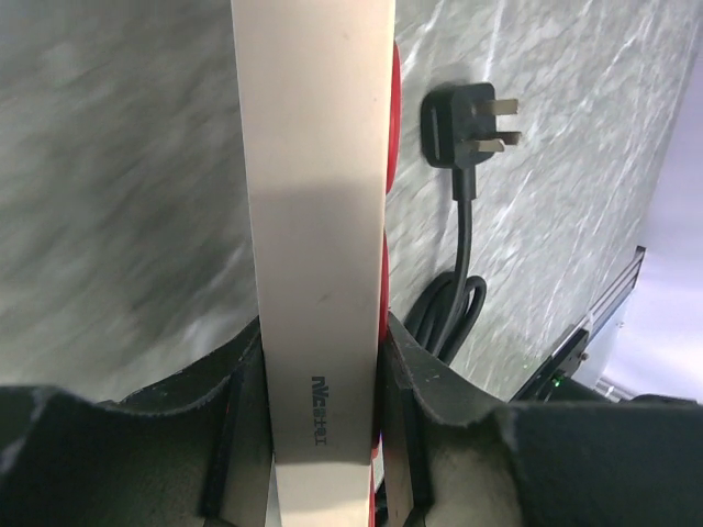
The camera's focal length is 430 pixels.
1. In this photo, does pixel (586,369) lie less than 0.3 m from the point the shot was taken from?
no
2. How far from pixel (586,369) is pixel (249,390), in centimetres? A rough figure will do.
69 cm
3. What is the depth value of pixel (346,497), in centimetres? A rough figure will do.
13 cm
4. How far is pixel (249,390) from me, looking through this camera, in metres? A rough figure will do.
0.09 m
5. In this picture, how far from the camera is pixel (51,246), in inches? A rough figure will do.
4 in
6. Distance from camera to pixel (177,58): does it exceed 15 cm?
no
